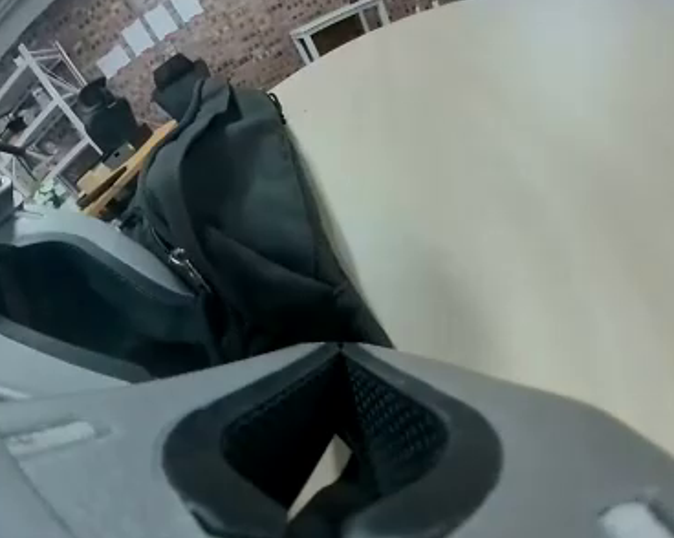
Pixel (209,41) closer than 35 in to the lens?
No
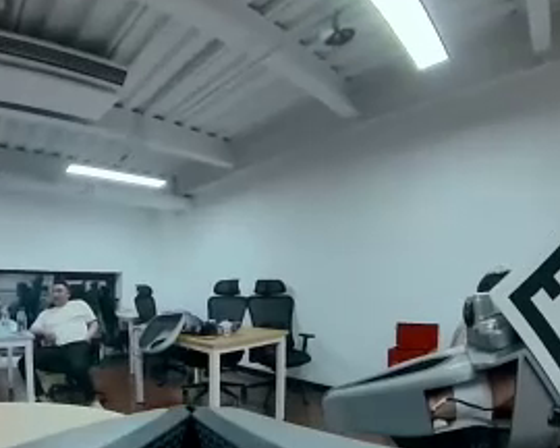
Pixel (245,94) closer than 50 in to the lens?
No
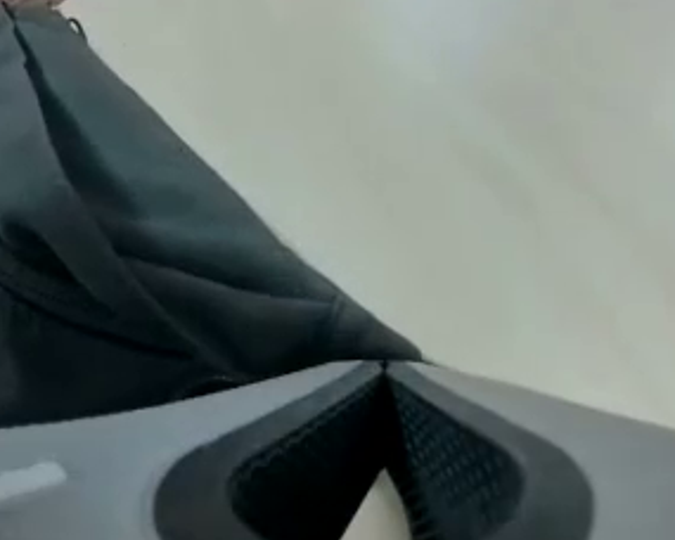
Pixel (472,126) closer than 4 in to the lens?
No
